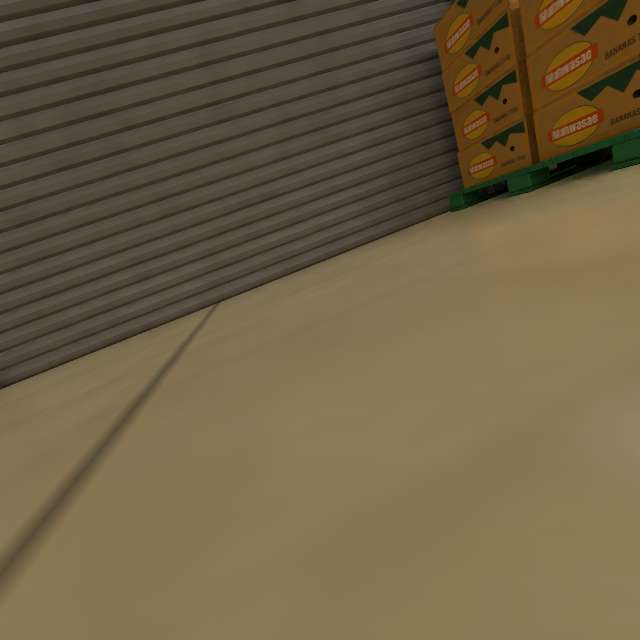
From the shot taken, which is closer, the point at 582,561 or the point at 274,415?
the point at 582,561

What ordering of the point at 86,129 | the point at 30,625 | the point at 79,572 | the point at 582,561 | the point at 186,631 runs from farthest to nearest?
1. the point at 86,129
2. the point at 79,572
3. the point at 30,625
4. the point at 186,631
5. the point at 582,561

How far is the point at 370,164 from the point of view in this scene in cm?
201.4

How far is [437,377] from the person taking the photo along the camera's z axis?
0.929 ft

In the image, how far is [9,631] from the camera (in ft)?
0.625

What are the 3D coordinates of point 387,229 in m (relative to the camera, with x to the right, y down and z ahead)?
(0.496, -0.665, 2.111)

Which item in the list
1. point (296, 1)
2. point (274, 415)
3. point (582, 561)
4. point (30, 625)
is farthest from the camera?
point (296, 1)

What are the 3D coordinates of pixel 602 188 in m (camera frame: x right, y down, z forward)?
(0.869, -0.404, 0.884)

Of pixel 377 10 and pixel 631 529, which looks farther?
pixel 377 10

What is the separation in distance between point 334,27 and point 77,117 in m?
1.606

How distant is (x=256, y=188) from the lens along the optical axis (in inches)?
73.45

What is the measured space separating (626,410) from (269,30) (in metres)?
2.404

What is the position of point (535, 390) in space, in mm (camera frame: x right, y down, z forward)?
(167, 55, 223)

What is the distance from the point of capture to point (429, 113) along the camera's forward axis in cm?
203.2

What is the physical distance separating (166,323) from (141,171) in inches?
36.31

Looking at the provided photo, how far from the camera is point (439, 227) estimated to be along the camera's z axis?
145.7 cm

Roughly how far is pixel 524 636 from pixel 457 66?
2405 mm

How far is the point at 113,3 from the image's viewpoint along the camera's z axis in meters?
1.525

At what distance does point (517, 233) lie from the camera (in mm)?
730

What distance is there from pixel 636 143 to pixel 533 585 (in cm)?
160.5

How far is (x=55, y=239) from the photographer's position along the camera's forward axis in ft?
5.443

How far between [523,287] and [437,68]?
2.366m

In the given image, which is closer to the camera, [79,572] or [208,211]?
[79,572]
